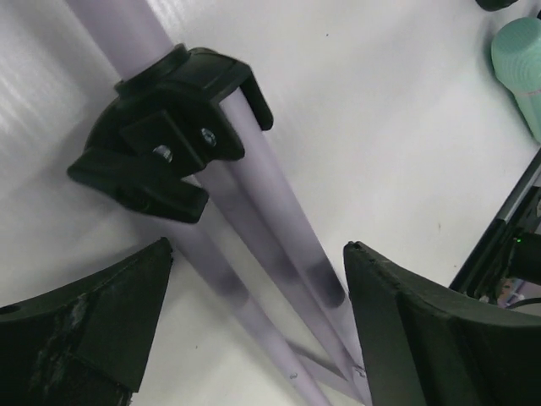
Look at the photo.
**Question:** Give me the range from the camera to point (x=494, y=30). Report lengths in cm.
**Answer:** 29.3 cm

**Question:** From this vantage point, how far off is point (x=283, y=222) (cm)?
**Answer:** 11.3 cm

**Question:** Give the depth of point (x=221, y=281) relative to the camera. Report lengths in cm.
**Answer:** 14.6 cm

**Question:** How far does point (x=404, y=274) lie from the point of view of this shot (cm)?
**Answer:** 10.1 cm

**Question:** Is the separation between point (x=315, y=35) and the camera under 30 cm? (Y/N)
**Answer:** Y

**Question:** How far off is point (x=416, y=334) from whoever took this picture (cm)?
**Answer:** 7.6 cm

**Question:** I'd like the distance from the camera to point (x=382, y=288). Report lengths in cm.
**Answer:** 9.9 cm

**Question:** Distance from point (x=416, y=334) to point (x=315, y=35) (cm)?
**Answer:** 15.8 cm

